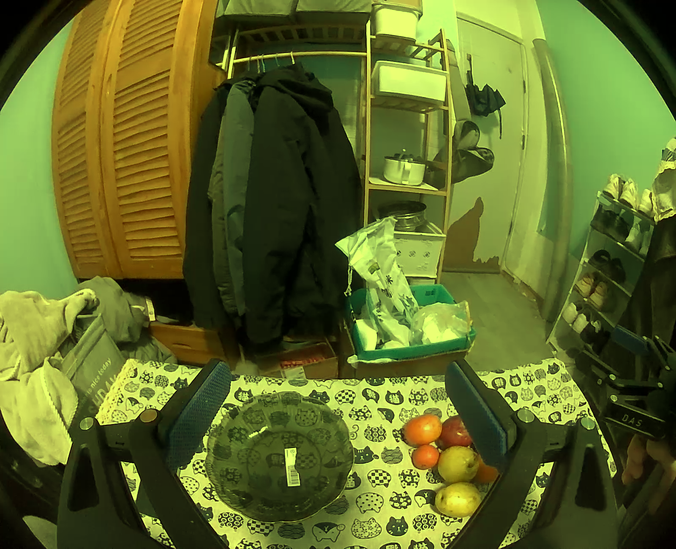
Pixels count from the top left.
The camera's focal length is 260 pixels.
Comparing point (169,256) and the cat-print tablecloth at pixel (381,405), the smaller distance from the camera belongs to the cat-print tablecloth at pixel (381,405).
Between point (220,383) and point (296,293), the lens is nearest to point (220,383).
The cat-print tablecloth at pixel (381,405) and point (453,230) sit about 155.9 cm from each other.
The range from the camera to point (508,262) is 174.7 cm.
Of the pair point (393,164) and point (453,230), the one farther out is point (453,230).
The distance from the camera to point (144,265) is 71.1 cm.
